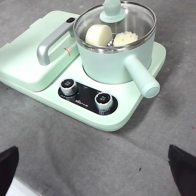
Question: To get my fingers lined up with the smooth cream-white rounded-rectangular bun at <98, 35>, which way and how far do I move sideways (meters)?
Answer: right 0.011 metres

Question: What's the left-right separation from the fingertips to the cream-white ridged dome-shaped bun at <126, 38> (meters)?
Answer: right 0.064 metres

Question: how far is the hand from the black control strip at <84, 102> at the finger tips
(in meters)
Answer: 0.274 metres

